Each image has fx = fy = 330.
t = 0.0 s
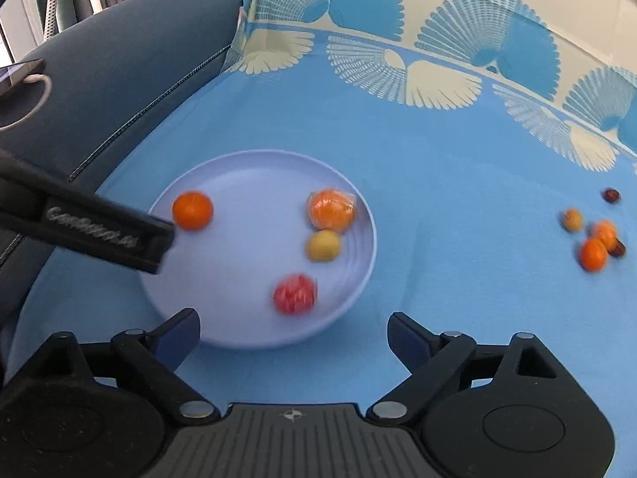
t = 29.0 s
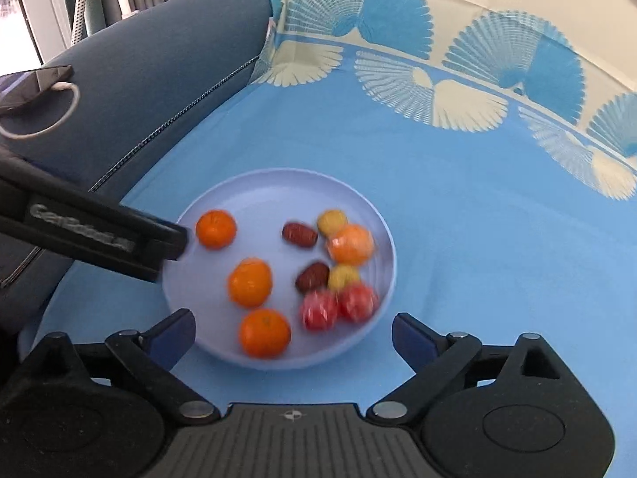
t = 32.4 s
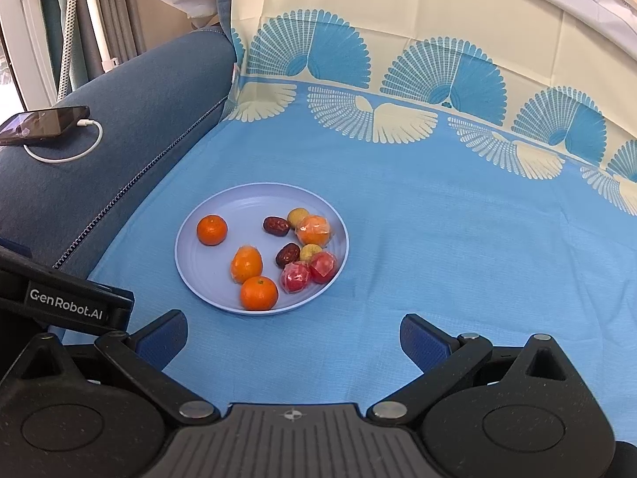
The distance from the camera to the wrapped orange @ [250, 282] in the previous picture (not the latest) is 25.0 centimetres.
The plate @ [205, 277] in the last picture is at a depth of 35.9 centimetres.
